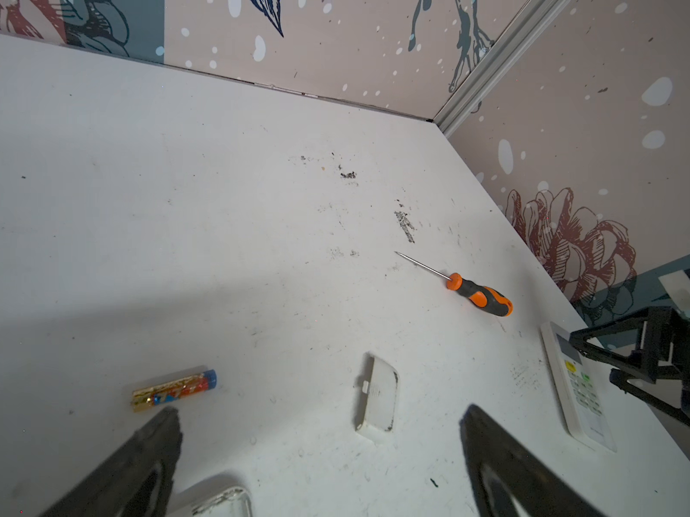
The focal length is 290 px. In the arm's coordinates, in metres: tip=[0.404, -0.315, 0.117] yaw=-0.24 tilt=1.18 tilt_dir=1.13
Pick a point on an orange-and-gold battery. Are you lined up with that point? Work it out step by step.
Orange-and-gold battery: at (174, 395)
Spot straight below the gripper: (235, 455)
Error right in the image ≈ -0.041 m
Error up in the image ≈ 0.024 m
Image right, in the arm's axes = (cos(yaw), sin(yaw)) = (cos(-0.24), sin(-0.24)) = (0.971, -0.238)
Image up, in the arm's axes = (-sin(yaw), cos(yaw)) = (0.238, 0.971)
Move = error right × image right + error up × image up = -0.041 × (0.971, -0.238) + 0.024 × (0.238, 0.971) = (-0.034, 0.033) m
New position = tip + move = (0.404, -0.315) + (-0.034, 0.033) = (0.370, -0.282) m
Length of the move = √((-0.034)² + 0.033²) = 0.047 m
Lined up (within 0.02 m)? 0.047 ≥ 0.02, so no
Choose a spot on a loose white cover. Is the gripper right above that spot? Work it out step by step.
Loose white cover: at (375, 397)
Spot straight below the gripper: (235, 455)
Error right in the image ≈ 0.095 m
Error up in the image ≈ 0.037 m
Image right, in the arm's axes = (cos(yaw), sin(yaw)) = (cos(-0.24), sin(-0.24)) = (0.971, -0.238)
Image up, in the arm's axes = (-sin(yaw), cos(yaw)) = (0.238, 0.971)
Move = error right × image right + error up × image up = 0.095 × (0.971, -0.238) + 0.037 × (0.238, 0.971) = (0.101, 0.013) m
New position = tip + move = (0.404, -0.315) + (0.101, 0.013) = (0.505, -0.302) m
Length of the move = √(0.101² + 0.013²) = 0.102 m
Lined up (within 0.02 m)? 0.102 ≥ 0.02, so no
